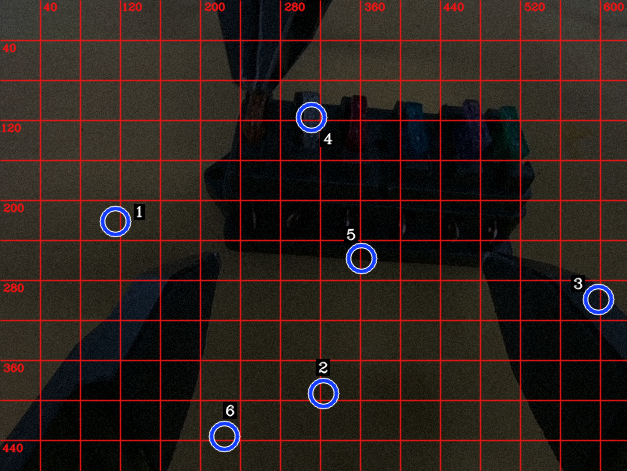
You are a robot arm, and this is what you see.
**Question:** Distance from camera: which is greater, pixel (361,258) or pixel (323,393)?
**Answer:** pixel (361,258)

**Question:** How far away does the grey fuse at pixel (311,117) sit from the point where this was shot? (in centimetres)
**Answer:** 11.8 centimeters

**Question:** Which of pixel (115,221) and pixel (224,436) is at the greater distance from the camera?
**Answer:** pixel (115,221)

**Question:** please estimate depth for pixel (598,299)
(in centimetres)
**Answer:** 6.9 centimeters

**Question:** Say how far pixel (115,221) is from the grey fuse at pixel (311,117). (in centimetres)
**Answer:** 7.6 centimeters

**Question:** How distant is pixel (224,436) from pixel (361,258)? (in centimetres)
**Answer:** 7.0 centimeters

